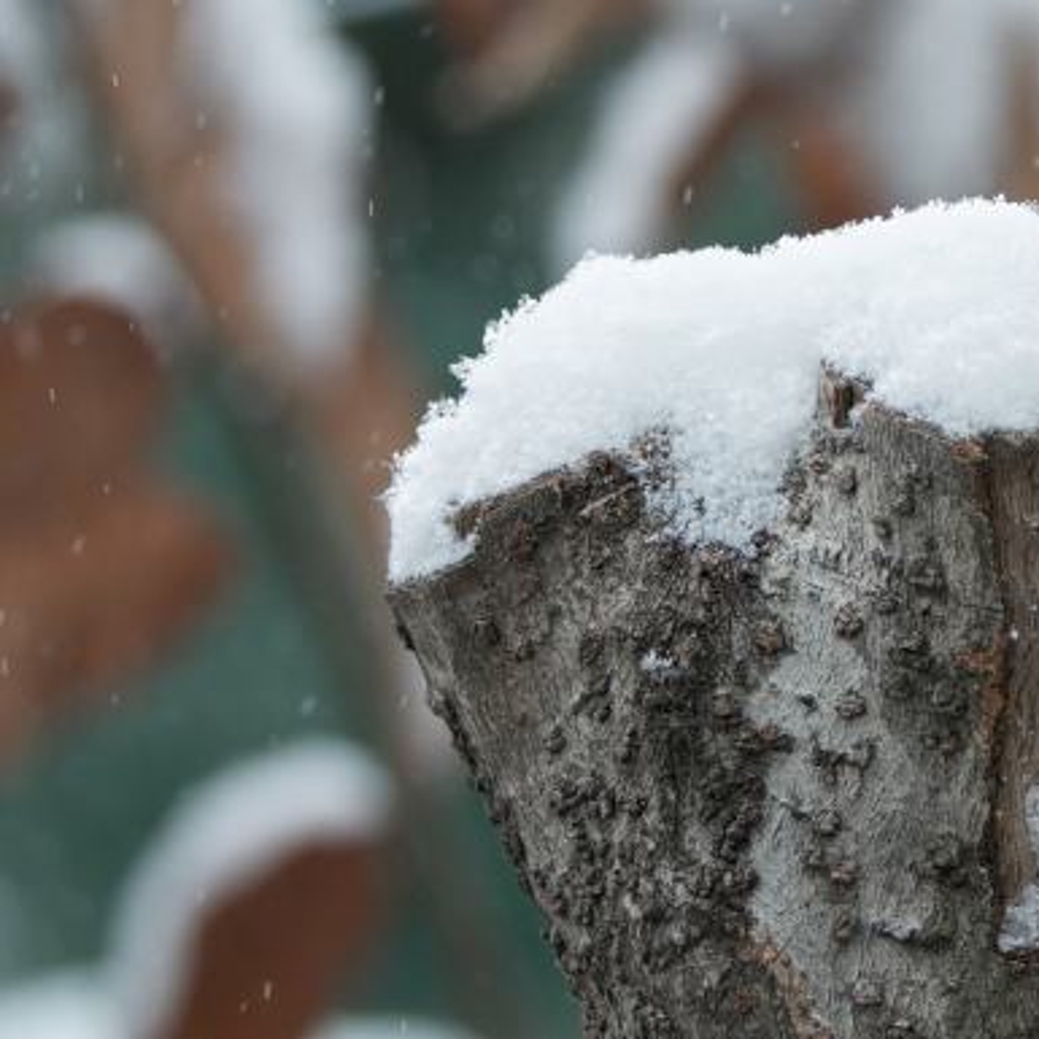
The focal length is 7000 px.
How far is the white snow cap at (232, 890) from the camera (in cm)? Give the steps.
Edge pixels: (294, 742), (293, 1038)
Physical size ≈ 8.7 cm
Apparent size = √((294 - 293)² + (1038 - 742)²) = 296 px
Distance from the camera = focal length × physical size / apparent size = 7000 × 8.7 / 296 = 205.7 cm
